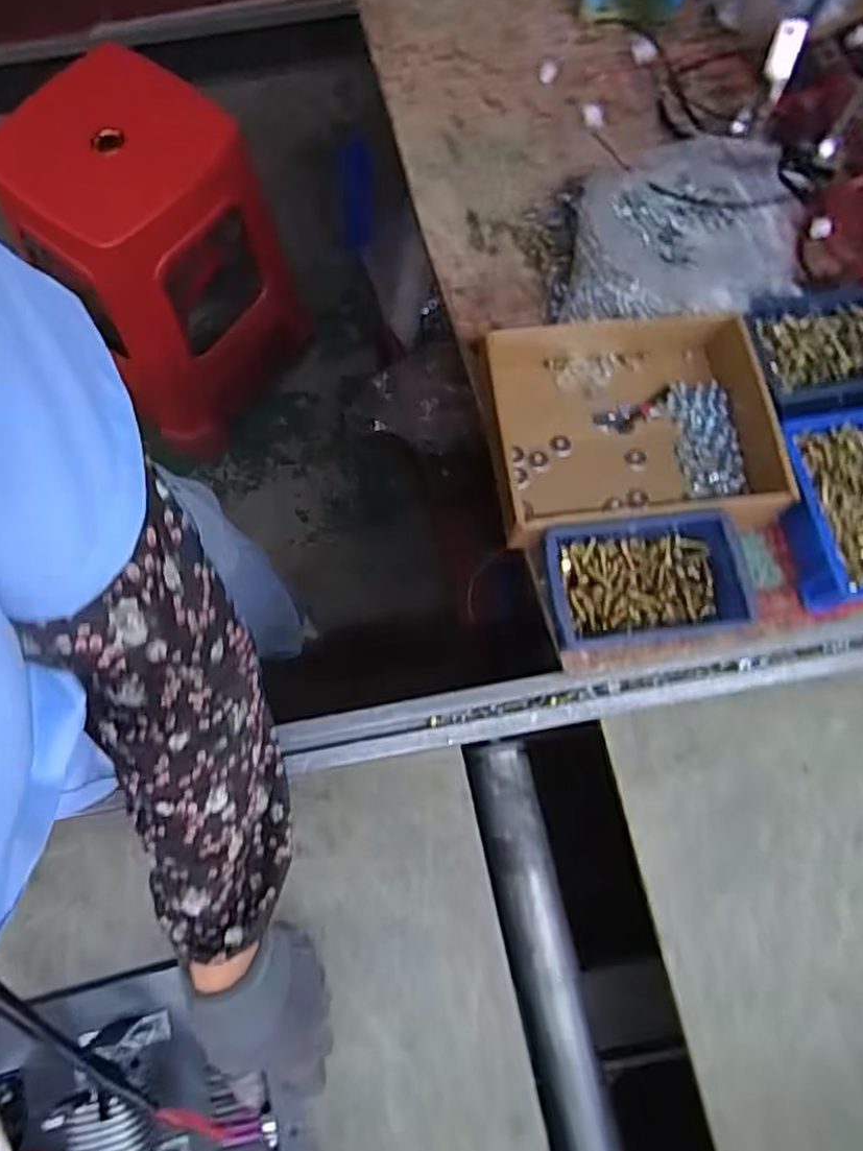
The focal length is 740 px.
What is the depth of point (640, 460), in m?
0.58
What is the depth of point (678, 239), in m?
0.59
